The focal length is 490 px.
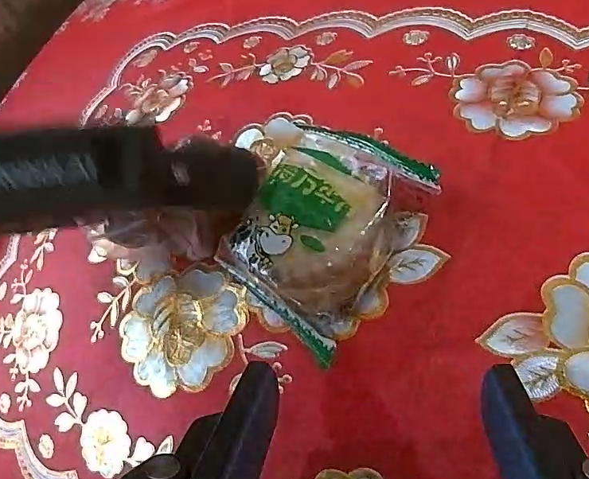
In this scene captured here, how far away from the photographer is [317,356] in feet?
0.50

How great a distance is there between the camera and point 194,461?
0.271 feet

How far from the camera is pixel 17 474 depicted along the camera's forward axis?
196mm

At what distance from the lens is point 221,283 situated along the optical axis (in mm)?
188

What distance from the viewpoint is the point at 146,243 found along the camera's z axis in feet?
0.63

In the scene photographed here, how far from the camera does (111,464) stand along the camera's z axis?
6.82 inches

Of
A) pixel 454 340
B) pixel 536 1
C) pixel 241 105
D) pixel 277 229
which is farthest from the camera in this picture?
pixel 241 105

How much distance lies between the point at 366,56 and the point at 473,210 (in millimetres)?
101

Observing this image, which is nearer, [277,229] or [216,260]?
[277,229]

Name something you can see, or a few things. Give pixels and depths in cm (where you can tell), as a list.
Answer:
- brown pack [153,233]: 18.8 cm
- green-and-clear biscuit pack [323,224]

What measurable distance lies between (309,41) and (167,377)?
0.17 m

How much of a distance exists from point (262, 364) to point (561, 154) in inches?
4.74

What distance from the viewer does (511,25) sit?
187mm

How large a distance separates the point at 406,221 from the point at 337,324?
42mm

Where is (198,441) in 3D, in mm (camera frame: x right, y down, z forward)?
(-20, 39, 89)

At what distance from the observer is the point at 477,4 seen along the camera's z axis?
20.3 cm

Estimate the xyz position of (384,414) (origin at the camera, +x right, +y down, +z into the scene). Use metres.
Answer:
(0.026, 0.052, 0.136)

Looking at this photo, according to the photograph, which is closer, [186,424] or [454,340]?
[454,340]
